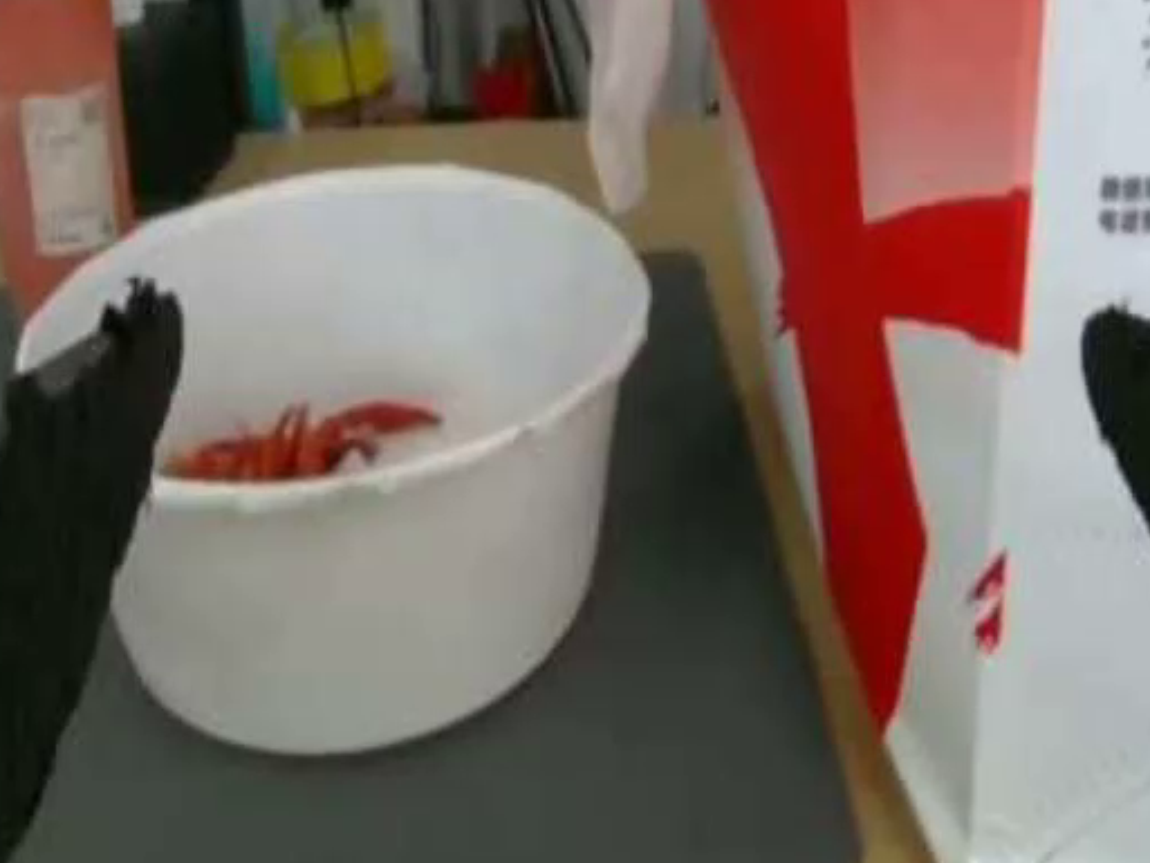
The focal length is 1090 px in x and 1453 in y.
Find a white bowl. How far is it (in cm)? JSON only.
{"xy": [357, 608], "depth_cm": 33.7}
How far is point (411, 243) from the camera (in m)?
0.514
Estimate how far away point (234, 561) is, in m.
0.327
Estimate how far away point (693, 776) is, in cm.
36.2
